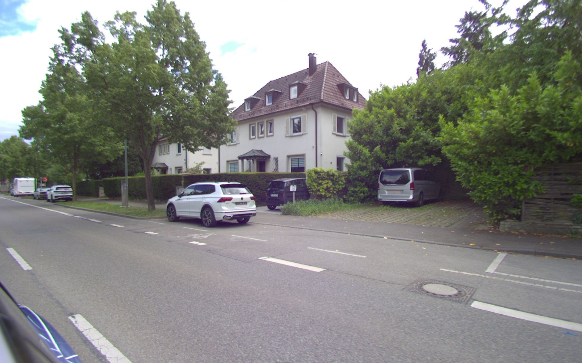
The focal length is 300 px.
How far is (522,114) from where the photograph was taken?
7183mm

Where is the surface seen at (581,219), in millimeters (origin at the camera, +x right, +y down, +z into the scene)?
(7007, 901, 7188)

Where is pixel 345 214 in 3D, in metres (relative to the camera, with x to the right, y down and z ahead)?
(2.52, 1.43, 12.89)

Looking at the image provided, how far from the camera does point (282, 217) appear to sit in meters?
12.8

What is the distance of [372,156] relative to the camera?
1637 cm

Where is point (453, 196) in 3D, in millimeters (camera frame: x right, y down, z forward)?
(9796, 915, 17774)

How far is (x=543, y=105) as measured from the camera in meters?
7.04

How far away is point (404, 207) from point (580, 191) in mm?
7627

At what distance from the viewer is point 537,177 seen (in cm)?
769

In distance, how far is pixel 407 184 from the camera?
1407 cm

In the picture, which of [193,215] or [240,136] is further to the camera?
[240,136]

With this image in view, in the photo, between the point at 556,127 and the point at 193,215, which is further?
the point at 193,215

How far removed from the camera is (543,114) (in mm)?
6839

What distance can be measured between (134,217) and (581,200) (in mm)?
15922

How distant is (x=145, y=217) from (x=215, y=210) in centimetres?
540

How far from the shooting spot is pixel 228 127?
16379mm

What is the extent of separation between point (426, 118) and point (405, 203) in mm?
4835

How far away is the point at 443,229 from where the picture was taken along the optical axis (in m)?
8.77

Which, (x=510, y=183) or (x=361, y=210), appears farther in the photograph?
(x=361, y=210)

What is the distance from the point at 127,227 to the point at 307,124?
13.7 metres

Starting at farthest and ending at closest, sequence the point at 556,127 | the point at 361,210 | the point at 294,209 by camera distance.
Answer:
the point at 361,210, the point at 294,209, the point at 556,127

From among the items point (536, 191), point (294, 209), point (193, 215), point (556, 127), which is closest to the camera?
point (556, 127)

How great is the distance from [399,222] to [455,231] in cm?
193
